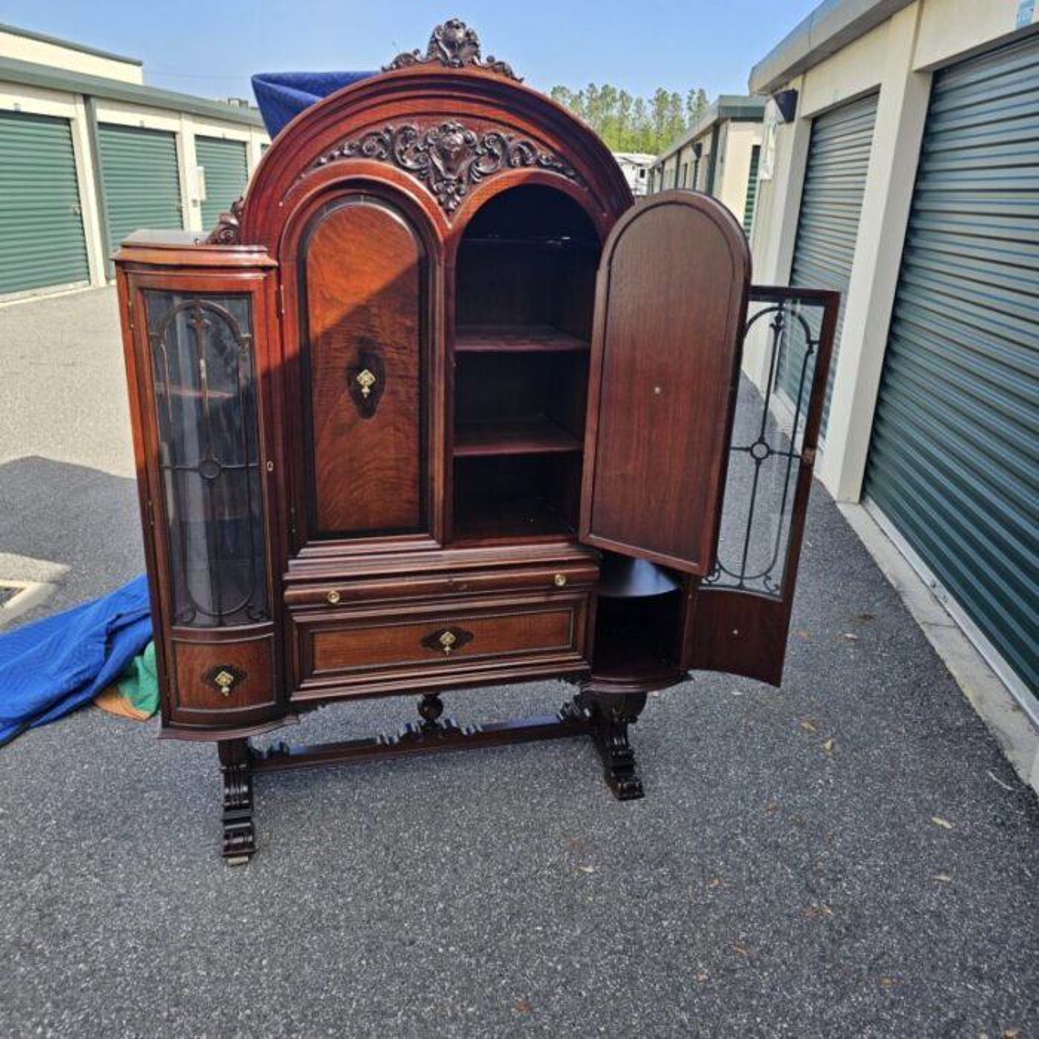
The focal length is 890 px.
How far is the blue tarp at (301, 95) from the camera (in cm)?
280.5
